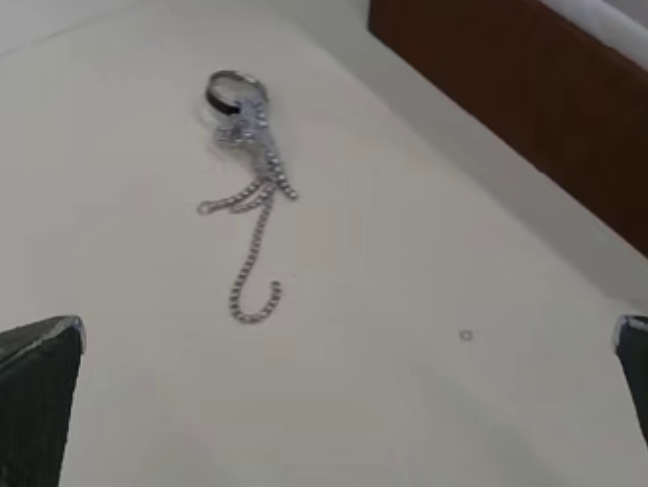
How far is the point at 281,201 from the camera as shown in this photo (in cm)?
24.9

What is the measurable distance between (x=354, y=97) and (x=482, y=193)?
61 millimetres

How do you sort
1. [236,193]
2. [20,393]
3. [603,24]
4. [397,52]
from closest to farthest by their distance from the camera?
1. [20,393]
2. [603,24]
3. [236,193]
4. [397,52]

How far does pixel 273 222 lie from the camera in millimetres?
243

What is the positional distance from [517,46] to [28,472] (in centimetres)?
20.4

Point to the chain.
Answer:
(271,173)

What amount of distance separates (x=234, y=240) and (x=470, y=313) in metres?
0.074

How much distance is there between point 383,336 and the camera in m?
0.217

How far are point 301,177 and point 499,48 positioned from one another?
0.074 metres

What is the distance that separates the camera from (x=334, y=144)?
0.873ft

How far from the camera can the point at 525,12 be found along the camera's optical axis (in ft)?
0.760

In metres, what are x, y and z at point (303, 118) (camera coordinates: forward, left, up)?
(0.274, 0.007, 0.043)

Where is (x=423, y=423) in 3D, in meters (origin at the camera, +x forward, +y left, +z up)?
(0.200, -0.025, -0.046)

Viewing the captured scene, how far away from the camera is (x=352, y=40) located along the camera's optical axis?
11.81 inches

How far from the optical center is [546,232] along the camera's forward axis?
24.2 centimetres

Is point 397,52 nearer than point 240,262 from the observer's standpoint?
No

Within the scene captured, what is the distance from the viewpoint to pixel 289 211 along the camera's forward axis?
0.246 metres

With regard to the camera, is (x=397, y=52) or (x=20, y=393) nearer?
(x=20, y=393)
